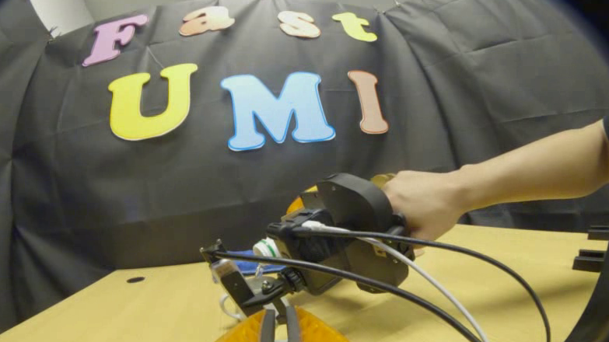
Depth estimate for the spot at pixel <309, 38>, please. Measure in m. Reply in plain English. The distance from the camera to the spot at pixel <309, 38> is 1.001 m.
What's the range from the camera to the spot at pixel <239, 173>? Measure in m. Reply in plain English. The z-distance from the camera to the spot at pixel <239, 173> is 0.797 m.
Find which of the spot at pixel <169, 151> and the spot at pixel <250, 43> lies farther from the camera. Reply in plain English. Looking at the spot at pixel <169, 151> and the spot at pixel <250, 43>, the one further back is the spot at pixel <250, 43>.
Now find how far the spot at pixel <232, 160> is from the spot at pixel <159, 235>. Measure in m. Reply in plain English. The actual distance between the spot at pixel <159, 235> and the spot at pixel <232, 160> is close to 0.386 m.
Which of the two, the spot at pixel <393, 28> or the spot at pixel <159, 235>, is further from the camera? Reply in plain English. Between the spot at pixel <393, 28> and the spot at pixel <159, 235>, the more distant from the lens is the spot at pixel <393, 28>.
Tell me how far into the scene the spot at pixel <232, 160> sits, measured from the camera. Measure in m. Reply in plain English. From the viewpoint of this photo, the spot at pixel <232, 160> is 0.798 m away.
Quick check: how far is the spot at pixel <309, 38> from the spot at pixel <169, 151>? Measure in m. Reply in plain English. As the crow flies, the spot at pixel <309, 38> to the spot at pixel <169, 151> is 0.827 m.
